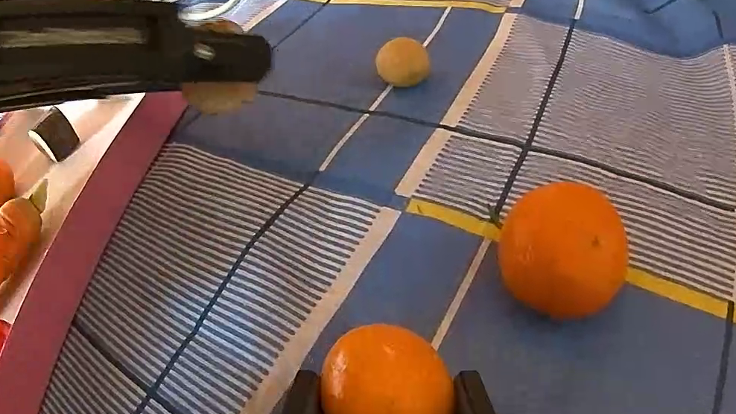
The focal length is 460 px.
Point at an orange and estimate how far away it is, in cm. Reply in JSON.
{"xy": [387, 397], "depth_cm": 10.3}
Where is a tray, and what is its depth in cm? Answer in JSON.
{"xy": [47, 278], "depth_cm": 15.4}
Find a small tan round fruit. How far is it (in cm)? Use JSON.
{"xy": [402, 62], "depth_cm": 20.6}
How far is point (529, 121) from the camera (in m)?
0.19
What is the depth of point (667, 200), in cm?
15.2
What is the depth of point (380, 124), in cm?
20.4
